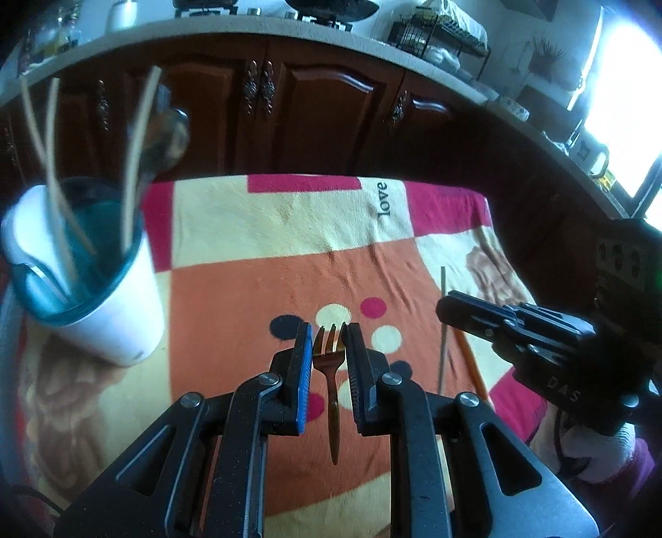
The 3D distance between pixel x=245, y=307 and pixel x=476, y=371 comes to 28.5 cm.
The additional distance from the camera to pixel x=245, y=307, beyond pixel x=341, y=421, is 5.1 cm.
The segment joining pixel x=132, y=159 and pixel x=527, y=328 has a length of 26.8 cm.
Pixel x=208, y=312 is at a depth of 23.7 cm.
